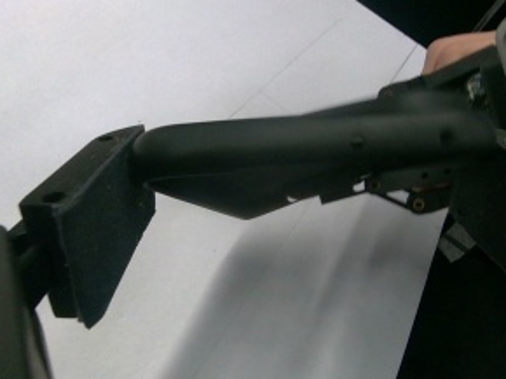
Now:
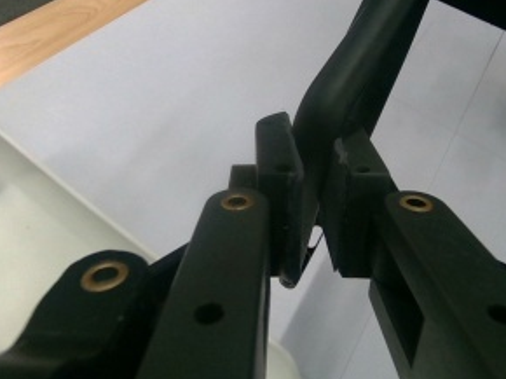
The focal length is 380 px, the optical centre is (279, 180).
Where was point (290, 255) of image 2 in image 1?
on the gripper
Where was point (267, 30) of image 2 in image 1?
out of view
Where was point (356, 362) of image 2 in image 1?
out of view
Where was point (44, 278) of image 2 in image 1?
out of view
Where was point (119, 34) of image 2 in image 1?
out of view
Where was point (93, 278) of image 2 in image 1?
on the gripper
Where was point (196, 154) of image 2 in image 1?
out of view
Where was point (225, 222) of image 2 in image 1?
on the gripper
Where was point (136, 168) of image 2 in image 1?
out of view
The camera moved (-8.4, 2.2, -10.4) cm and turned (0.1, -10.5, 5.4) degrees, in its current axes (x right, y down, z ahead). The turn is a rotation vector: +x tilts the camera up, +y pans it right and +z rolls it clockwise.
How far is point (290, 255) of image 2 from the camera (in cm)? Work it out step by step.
Same point in image 1: it moves with the camera, so can't triangulate
Depth ~ 9.4 cm
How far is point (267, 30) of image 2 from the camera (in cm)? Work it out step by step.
Same point in image 1: out of view, so can't triangulate
Depth ~ 46.7 cm
